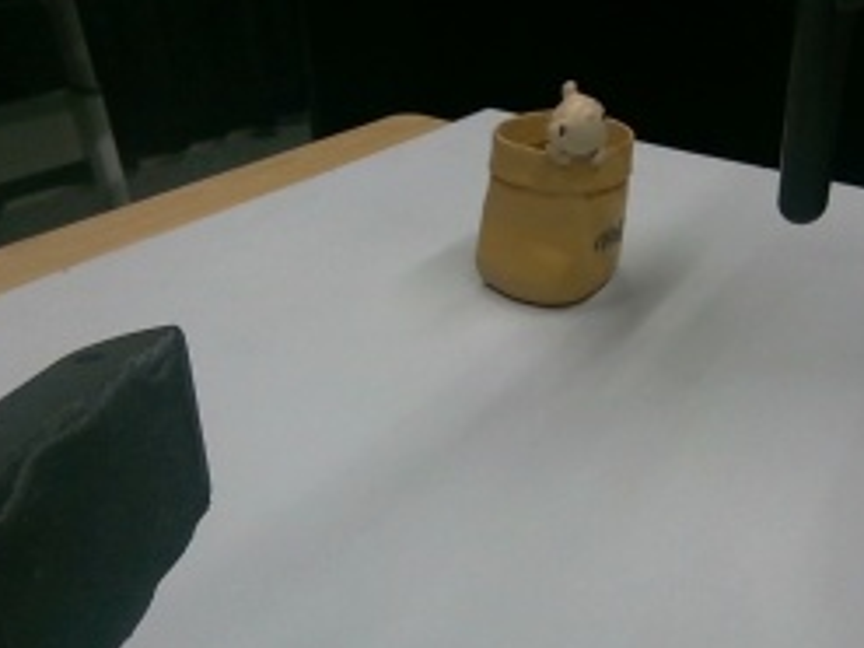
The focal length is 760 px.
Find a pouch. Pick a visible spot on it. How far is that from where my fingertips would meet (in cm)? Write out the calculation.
Where the fingertips would meet: pixel (592, 395), depth ~ 11.2 cm
Pouch: pixel (554, 208), depth ~ 36.1 cm
Forward = object depth - fingertip depth = 36.1 - 11.2 = 24.9 cm
Right of the fingertips ~ 0.4 cm
Down from the fingertips ~ -8.5 cm
Distance = sqrt(forward**2 + right**2 + down**2) = sqrt(24.9**2 + 0.4**2 + (-8.5)**2) = 26.3 cm
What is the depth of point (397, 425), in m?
0.31
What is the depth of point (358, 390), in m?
0.33
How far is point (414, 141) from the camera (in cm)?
60.6
